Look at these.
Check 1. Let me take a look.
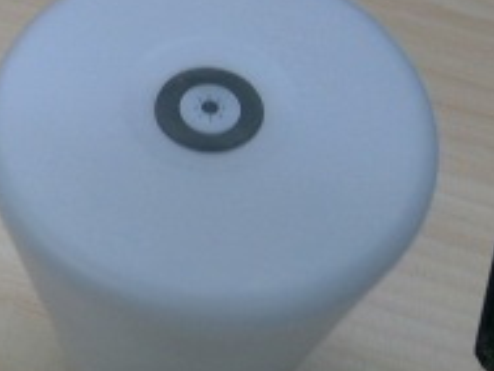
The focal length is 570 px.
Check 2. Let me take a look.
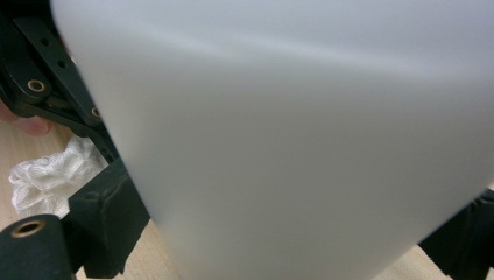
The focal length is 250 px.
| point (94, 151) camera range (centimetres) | 15.3 |
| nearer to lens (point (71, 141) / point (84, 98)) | point (84, 98) |
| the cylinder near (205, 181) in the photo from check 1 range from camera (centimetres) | 9.4 |
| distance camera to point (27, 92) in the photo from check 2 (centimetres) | 11.3 |
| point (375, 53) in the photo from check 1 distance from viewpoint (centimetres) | 11.2 |
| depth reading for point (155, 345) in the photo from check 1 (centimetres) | 9.9 |
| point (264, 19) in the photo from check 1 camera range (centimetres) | 11.2 |
